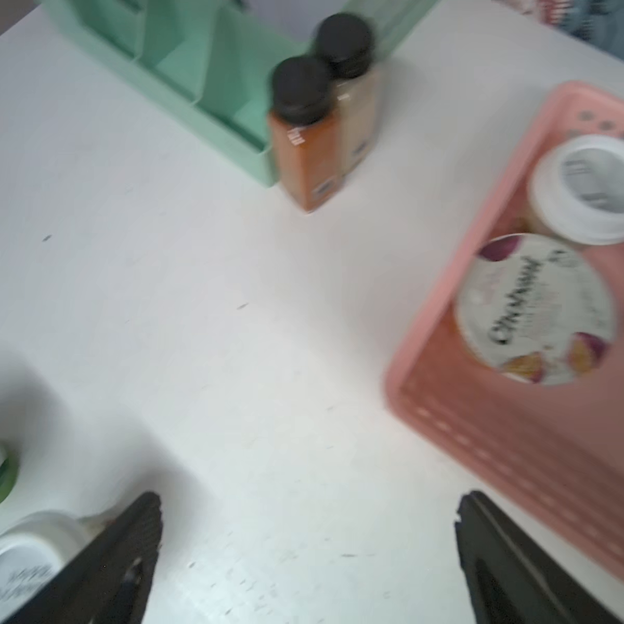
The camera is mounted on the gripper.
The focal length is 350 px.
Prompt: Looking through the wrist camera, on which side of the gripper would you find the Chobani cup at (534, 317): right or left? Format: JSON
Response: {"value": "right"}

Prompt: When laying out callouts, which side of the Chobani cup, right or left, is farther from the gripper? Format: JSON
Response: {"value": "right"}

